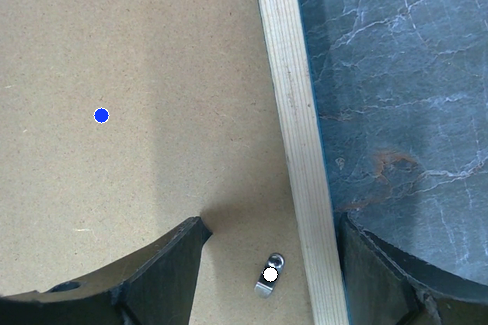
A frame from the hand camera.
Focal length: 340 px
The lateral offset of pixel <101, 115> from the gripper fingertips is 7.7 centimetres to the left.
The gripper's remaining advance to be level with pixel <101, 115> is 4.0 centimetres.
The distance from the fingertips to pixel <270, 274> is 2.5 centimetres.
